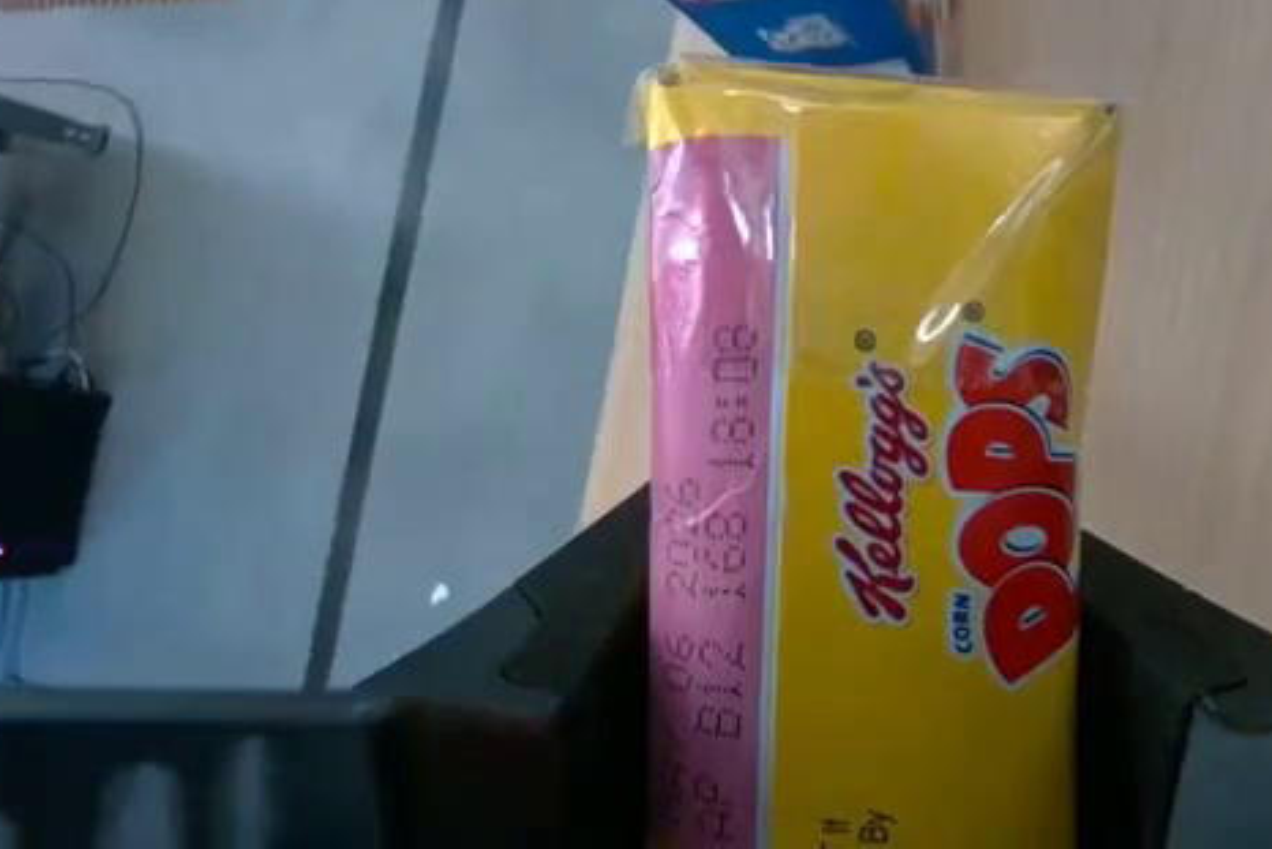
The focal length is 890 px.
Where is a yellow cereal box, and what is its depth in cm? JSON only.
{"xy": [869, 451], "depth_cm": 6.7}
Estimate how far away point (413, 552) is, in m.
1.68
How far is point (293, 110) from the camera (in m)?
2.05
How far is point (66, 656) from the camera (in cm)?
218.0
